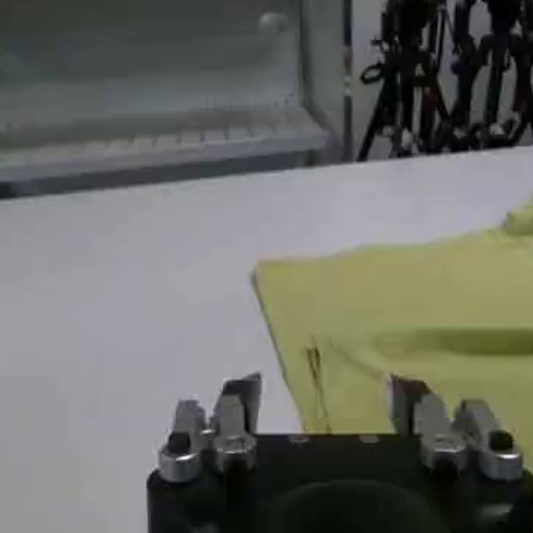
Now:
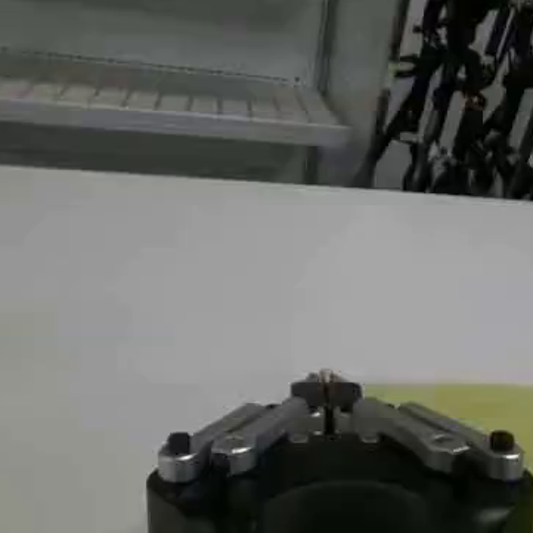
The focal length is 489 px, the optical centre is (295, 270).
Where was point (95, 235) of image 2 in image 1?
[157, 216]
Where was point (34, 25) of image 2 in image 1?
[75, 101]
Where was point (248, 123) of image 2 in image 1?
[250, 142]
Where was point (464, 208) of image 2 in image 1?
[397, 167]
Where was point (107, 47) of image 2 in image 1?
[132, 107]
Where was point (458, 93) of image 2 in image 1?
[416, 87]
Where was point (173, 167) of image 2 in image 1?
hidden
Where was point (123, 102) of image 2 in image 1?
[152, 145]
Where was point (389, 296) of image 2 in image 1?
[334, 219]
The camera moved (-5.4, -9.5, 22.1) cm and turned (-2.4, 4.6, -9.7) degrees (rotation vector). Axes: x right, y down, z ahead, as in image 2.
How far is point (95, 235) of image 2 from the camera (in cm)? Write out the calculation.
Same point in image 1: (157, 216)
Lens distortion: small
Corrected for the turn = (157, 216) rotated by (2.4, -4.6, 9.7) degrees = (126, 167)
Disparity in y = 167 - 235 = -68 px
Pixels from centre = 167 - 270 = -103 px
Depth = (focal length × move down - pixels from centre × move ahead) / disparity = (489 × (-9.5) - (-103) × 22.1) / (-68) = (-4645.5 - (-2276.3)) / (-68) = -2369.2 / (-68) = 34.8 cm
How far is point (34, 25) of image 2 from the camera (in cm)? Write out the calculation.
Same point in image 1: (75, 101)
Lens distortion: small
Corrected for the turn = (75, 101) rotated by (2.4, -4.6, 9.7) degrees = (58, 30)
Disparity in x = 58 - 34 = 24 px
Pixels from centre = 58 - 295 = -237 px
Depth = (focal length × move right - pixels from centre × move ahead) / disparity = (489 × (-5.4) - (-237) × 22.1) / 24 = (-2640.6 - (-5237.7)) / 24 = 2597.1 / 24 = 108.2 cm
